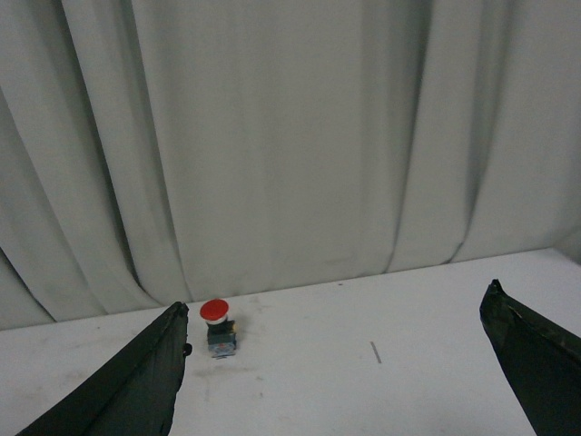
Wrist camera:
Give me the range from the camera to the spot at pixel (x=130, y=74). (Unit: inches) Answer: 16.1 inches
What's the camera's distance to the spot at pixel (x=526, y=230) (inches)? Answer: 23.9 inches
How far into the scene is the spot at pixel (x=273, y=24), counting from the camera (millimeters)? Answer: 393 millimeters
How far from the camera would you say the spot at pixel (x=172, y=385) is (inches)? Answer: 3.7 inches
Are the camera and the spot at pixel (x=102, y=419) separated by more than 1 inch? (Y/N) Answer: Y
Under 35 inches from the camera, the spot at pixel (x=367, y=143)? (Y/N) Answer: Y
